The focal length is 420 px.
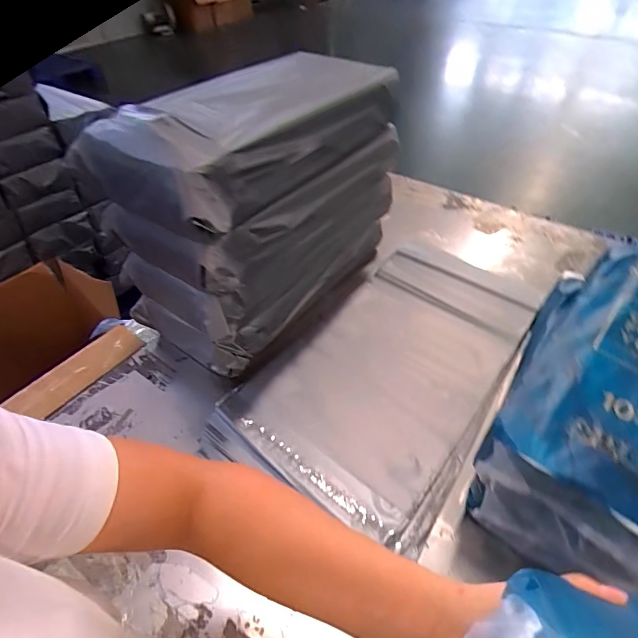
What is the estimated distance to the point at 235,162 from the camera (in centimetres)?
55.2

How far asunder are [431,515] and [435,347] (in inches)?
13.13

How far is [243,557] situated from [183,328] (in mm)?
524

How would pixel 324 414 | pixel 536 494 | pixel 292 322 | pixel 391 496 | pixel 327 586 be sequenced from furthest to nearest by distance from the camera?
1. pixel 292 322
2. pixel 324 414
3. pixel 391 496
4. pixel 536 494
5. pixel 327 586

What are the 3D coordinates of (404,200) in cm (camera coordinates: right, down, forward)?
(25.2, -34.8, 124.6)

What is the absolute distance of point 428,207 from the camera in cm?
125.5

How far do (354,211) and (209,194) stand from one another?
0.459m

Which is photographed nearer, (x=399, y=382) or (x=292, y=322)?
(x=399, y=382)

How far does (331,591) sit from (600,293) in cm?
63.3

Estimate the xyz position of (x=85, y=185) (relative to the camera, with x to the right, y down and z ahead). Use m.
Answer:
(-0.760, -0.433, 1.376)

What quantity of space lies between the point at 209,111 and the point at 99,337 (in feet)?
1.706

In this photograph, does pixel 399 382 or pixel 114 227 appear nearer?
pixel 114 227

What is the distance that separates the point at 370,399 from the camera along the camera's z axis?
0.740 m

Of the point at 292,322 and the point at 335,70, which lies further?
the point at 292,322

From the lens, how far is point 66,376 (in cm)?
78.7

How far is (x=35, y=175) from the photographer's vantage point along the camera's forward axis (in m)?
1.288

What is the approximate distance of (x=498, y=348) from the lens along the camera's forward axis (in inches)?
33.55

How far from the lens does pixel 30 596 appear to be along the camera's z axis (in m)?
0.226

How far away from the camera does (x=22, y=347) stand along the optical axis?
0.936 m

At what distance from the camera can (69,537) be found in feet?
0.837

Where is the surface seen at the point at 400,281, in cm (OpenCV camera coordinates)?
(19.3, -8.9, 100.1)

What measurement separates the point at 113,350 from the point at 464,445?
68.7 centimetres

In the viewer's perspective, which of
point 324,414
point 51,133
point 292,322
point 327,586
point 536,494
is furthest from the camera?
point 51,133
